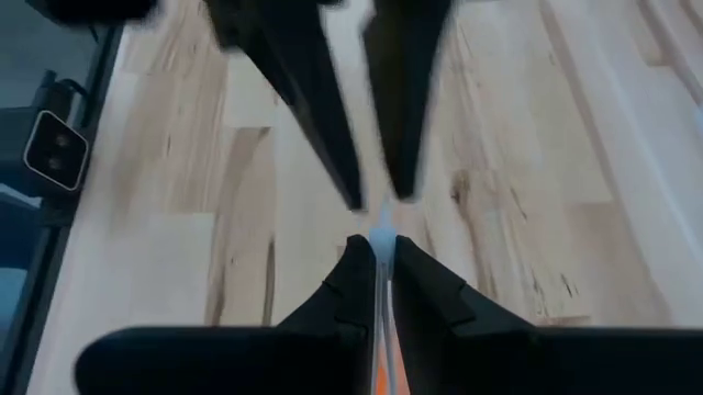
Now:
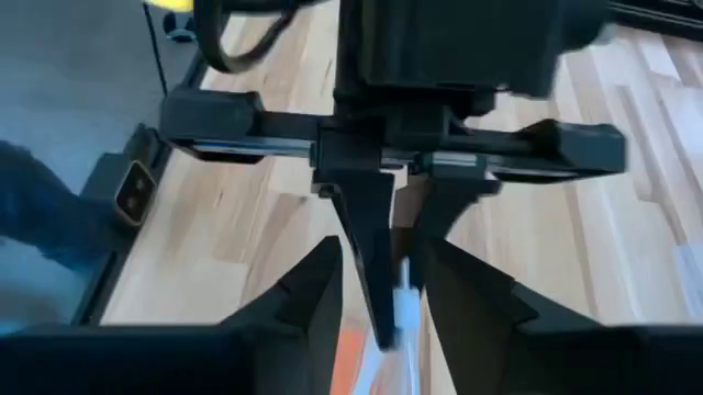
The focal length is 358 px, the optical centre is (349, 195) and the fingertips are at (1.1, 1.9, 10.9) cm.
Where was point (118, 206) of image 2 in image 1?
[34, 168]
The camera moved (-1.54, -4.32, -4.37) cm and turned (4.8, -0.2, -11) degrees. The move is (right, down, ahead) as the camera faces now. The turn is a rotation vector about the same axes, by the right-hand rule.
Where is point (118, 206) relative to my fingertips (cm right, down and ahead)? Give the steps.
In image 1: (34, 168)
Lens distortion: small
Without the rotation = (34, 168) rotated by (-4.8, 0.2, 11) degrees = (47, 139)
Shift in x = 47 − 118 = -71 px
Pixels from centre = 47 − 349 = -302 px
Depth = (focal length × move right − pixels from centre × move ahead) ÷ shift = (358 × (-1.54) − (-302) × (-4.37)) ÷ (-71) = (-551.32 − 1319.74) ÷ (-71) = -1871.06 ÷ (-71) = 26.4 cm
Right of the camera ≈ -17.3 cm
Down from the camera ≈ 0.9 cm
From the fingertips = (right, down, depth) − fingertips = (-17.3, 0.9, 26.4) − (1.1, 1.9, 10.9) = (-18.4, -1.0, 15.5) cm
Is that point where the fingertips would close? no
